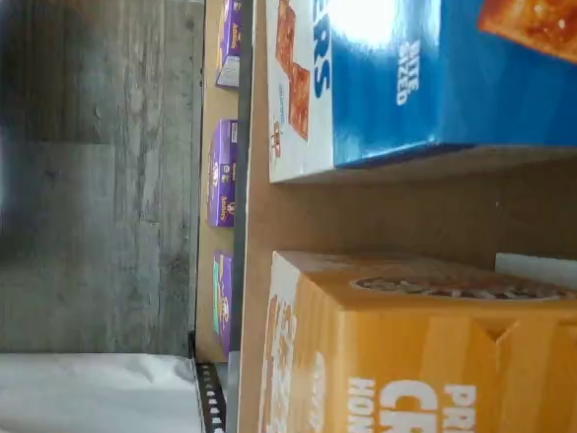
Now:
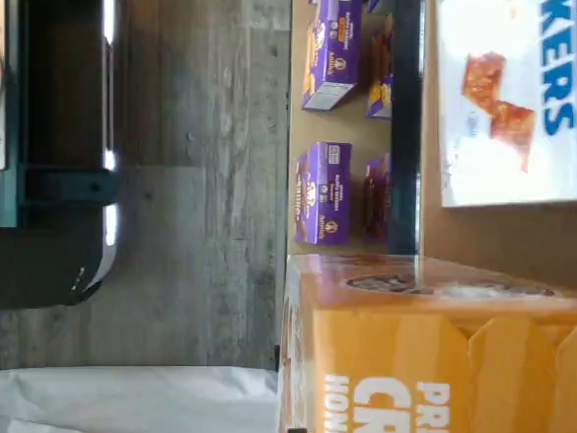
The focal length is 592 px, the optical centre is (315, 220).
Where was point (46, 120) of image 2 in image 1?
out of view
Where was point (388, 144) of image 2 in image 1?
hidden
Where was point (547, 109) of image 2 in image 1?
[316, 69]
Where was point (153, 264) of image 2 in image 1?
[57, 247]
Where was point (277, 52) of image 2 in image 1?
[193, 26]
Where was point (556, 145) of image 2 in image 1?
[321, 108]
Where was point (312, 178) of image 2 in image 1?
[216, 157]
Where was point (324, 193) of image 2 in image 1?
[227, 173]
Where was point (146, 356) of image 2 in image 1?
[49, 343]
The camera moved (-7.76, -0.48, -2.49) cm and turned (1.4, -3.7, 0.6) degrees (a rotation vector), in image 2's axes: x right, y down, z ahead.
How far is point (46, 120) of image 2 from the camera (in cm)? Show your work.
In image 1: out of view, so can't triangulate
Depth by eye ~ 67.7 cm
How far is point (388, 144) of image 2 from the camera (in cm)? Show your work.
In image 1: hidden, so can't triangulate
Depth by eye ~ 101.2 cm
